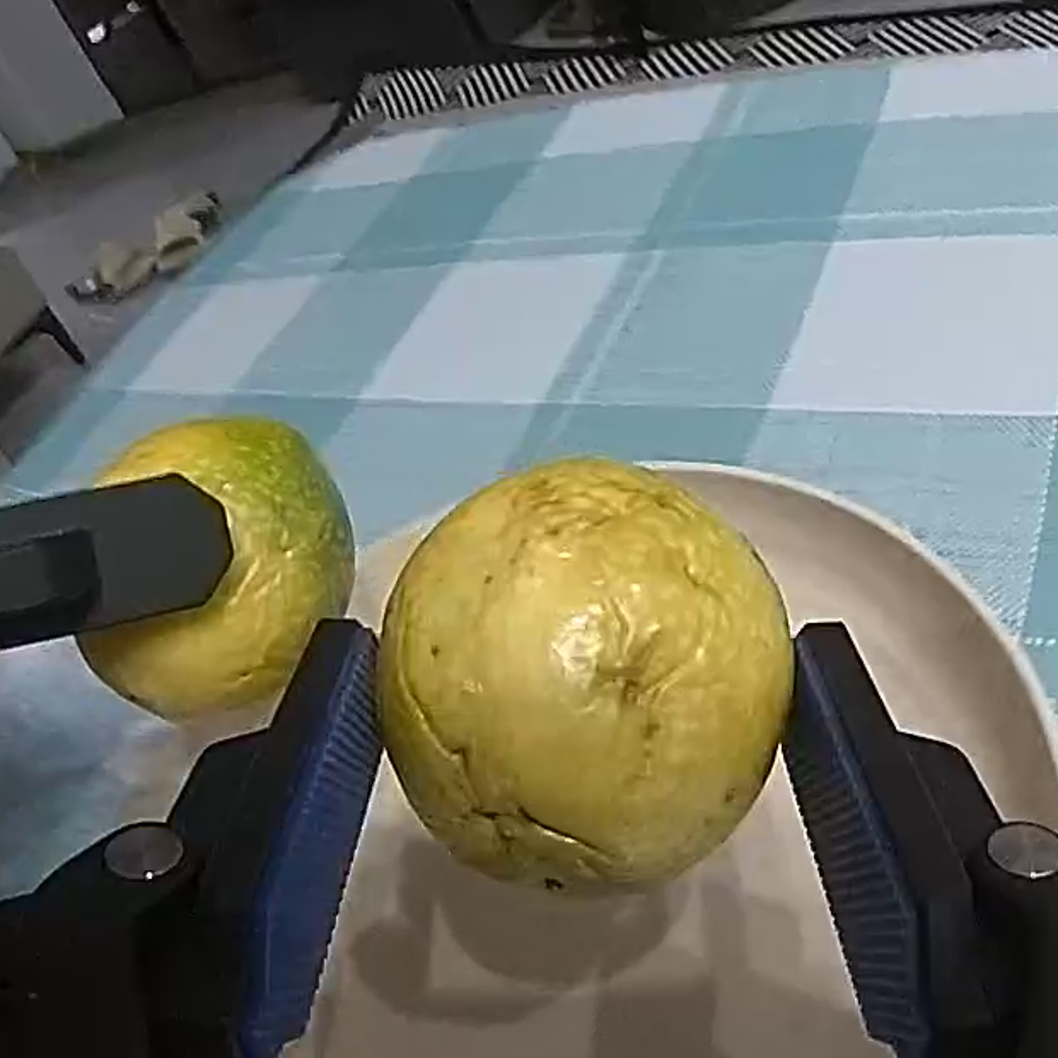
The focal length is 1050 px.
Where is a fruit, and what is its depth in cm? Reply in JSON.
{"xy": [582, 647], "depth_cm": 10.9}
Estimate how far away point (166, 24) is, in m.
2.708
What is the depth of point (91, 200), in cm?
272.2
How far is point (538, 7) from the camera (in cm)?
220.9
